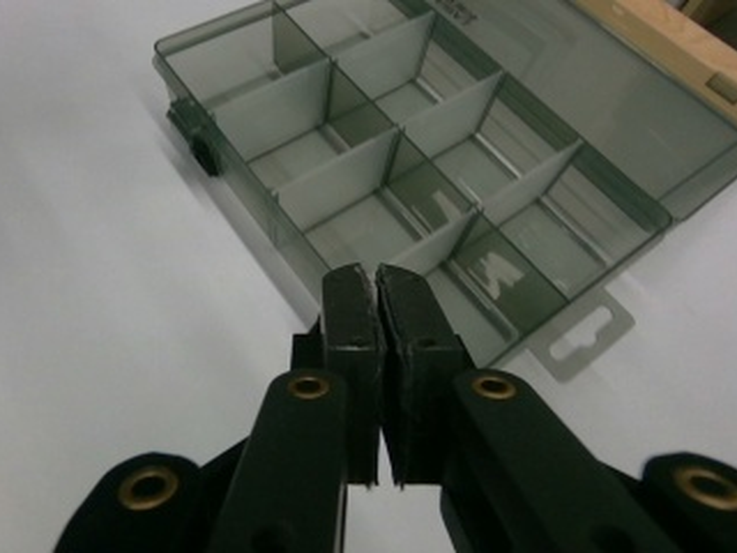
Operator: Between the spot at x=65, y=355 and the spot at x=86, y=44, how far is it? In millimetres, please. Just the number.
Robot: 181
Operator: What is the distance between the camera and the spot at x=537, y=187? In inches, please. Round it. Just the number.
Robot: 9
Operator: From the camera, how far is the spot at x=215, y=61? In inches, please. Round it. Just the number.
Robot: 9
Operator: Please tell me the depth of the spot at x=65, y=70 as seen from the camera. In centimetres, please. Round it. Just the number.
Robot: 25
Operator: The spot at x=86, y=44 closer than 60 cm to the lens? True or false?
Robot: True
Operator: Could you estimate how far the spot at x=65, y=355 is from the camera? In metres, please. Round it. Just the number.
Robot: 0.19
